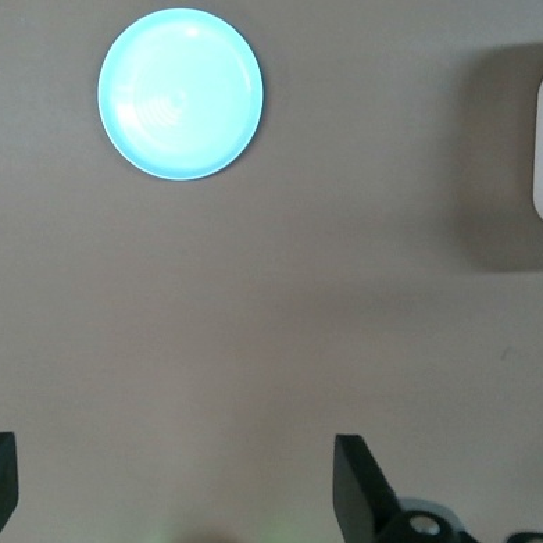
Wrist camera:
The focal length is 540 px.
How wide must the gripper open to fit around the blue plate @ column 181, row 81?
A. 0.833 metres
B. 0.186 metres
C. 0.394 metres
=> B
